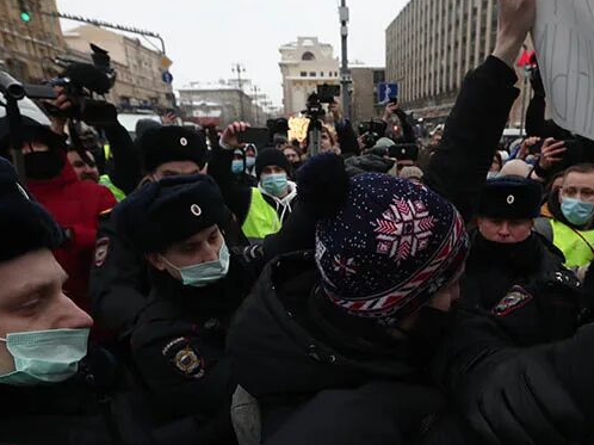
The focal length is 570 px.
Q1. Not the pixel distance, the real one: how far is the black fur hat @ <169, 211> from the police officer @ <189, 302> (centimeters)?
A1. 23.8 cm

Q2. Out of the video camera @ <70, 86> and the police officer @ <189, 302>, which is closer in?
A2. the police officer

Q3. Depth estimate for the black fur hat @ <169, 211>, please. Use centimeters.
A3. 144.1 cm

